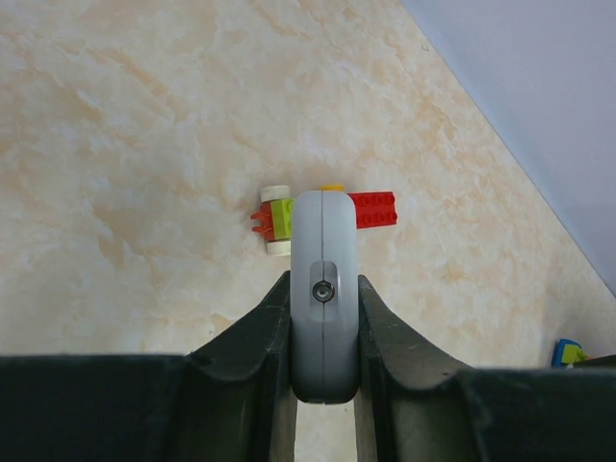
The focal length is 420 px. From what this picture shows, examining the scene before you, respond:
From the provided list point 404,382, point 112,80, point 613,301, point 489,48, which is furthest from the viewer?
point 613,301

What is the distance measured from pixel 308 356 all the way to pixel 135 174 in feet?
0.891

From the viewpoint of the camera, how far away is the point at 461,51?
1.877ft

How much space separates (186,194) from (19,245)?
0.119 m

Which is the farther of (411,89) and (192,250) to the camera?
(411,89)

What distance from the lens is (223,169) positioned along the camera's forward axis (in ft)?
1.204

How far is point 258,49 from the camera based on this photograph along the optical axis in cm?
40.0

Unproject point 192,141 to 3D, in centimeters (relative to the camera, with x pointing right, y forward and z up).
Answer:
(-9.7, 35.4, 7.6)

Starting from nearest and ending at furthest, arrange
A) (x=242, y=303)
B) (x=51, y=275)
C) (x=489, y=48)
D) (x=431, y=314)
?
1. (x=51, y=275)
2. (x=242, y=303)
3. (x=431, y=314)
4. (x=489, y=48)

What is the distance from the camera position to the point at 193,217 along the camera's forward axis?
34.8 cm

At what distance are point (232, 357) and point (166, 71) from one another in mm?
327

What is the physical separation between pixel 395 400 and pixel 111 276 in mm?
292

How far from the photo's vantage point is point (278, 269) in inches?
15.30

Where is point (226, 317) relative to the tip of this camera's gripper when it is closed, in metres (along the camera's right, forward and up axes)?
(-0.075, 0.206, -0.054)

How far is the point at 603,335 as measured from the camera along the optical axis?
0.794 metres

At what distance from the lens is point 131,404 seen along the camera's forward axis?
0.108ft

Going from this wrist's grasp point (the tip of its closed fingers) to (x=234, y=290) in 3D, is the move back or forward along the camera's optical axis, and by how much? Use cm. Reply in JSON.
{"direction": "forward", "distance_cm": 21.2}

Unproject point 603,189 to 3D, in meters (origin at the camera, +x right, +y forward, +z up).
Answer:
(0.486, 0.660, 0.069)

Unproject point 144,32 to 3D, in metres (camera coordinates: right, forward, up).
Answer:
(-0.132, 0.339, 0.161)

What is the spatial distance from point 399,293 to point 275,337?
1.328ft

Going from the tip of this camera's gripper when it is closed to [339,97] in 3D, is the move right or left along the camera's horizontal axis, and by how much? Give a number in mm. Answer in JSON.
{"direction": "right", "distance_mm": 28}

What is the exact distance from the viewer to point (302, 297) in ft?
0.342

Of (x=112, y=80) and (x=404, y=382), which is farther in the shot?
(x=112, y=80)

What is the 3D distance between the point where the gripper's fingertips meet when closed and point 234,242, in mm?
228

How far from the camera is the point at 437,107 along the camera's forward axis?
0.553 metres

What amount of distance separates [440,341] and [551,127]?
370 mm
